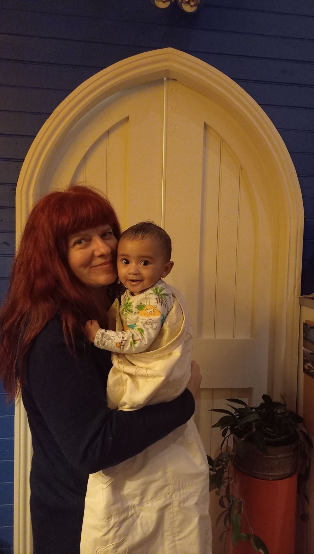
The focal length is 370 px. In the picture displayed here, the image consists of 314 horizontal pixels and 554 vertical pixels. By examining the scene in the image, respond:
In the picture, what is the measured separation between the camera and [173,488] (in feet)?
3.36

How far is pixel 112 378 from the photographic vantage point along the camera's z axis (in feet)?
3.22

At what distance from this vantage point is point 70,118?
1.58 m

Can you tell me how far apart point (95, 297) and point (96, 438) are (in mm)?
400

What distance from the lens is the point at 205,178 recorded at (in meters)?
1.75

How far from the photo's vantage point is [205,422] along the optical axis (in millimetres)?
1846

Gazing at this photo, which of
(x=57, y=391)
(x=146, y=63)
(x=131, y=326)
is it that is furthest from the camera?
(x=146, y=63)

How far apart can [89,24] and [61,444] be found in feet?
5.27

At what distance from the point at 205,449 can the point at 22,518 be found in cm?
90

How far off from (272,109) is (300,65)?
0.23m

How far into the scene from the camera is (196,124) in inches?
67.7

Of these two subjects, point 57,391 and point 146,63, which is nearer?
point 57,391

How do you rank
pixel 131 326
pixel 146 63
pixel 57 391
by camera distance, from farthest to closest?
1. pixel 146 63
2. pixel 131 326
3. pixel 57 391

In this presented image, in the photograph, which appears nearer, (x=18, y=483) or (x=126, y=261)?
(x=126, y=261)

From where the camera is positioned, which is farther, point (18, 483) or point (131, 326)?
point (18, 483)

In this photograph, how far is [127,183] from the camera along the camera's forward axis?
5.58 ft

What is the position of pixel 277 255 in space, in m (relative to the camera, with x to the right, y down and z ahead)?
(0.58, -0.10, 1.79)

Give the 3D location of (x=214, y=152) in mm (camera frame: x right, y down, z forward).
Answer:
(274, -591, 1758)

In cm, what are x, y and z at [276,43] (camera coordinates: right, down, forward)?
(53, -103, 164)

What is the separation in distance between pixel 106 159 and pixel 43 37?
1.77 feet

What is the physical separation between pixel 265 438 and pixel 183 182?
116cm

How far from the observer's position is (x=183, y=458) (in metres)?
1.06

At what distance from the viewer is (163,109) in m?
1.70
